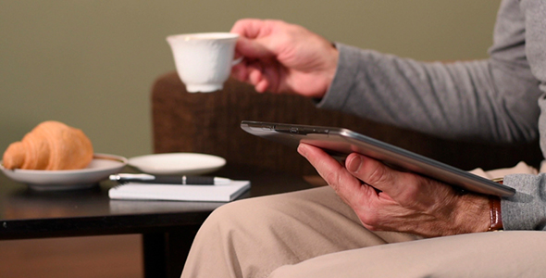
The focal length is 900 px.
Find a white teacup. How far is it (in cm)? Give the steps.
Position in the image: (204, 59)
Edges: (174, 59), (241, 58)
Size in the image = sqrt((241 - 174)**2 + (59 - 58)**2) = 67 px
True size ~ 8.1 cm
Distance from the camera = focal length * true size / size in the image = 900 * 8.1 / 67 = 108.8 cm
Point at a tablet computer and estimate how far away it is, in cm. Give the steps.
Position in the image: (372, 150)
Edges: (241, 122), (514, 191)
Size in the image = sqrt((514 - 241)**2 + (191 - 122)**2) = 282 px
True size ~ 25.1 cm
Distance from the camera = focal length * true size / size in the image = 900 * 25.1 / 282 = 80.1 cm
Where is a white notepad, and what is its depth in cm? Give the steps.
Position in the image: (180, 192)
Edges: (108, 192), (249, 188)
Size in the image = sqrt((249 - 108)**2 + (192 - 188)**2) = 141 px
True size ~ 15.7 cm
Distance from the camera = focal length * true size / size in the image = 900 * 15.7 / 141 = 100.2 cm
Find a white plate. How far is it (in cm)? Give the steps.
Position in the image: (178, 163)
Edges: (129, 163), (225, 163)
Size in the image = 225 - 129 = 96 px
True size ~ 12.6 cm
Distance from the camera = focal length * true size / size in the image = 900 * 12.6 / 96 = 118.1 cm
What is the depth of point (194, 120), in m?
1.387
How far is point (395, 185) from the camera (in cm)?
83.4
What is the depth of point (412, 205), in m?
0.845
